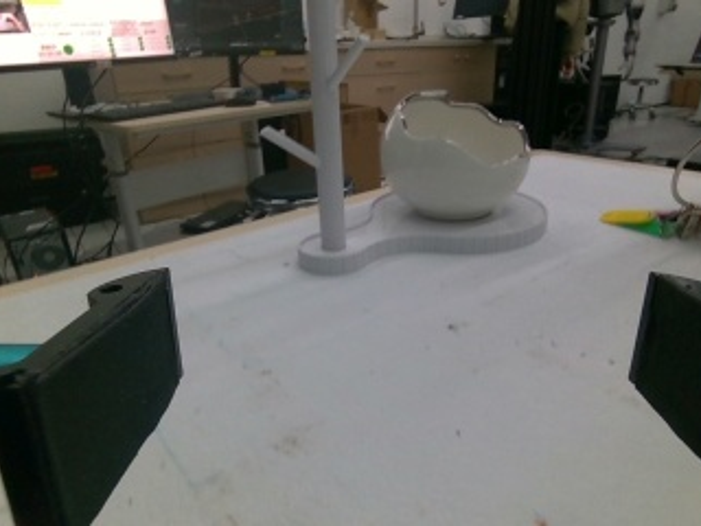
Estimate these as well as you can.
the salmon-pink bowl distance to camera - Salmon-pink bowl not visible.
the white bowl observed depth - 384 mm.
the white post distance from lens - 344 mm.
